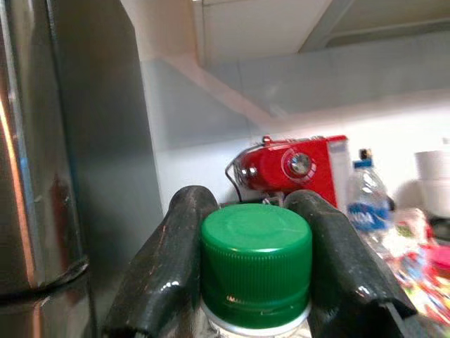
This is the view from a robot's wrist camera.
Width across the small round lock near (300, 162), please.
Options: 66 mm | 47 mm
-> 47 mm
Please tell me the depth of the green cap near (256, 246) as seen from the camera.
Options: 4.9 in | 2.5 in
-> 2.5 in
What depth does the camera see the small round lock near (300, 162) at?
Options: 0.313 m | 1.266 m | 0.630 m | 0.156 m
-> 0.630 m
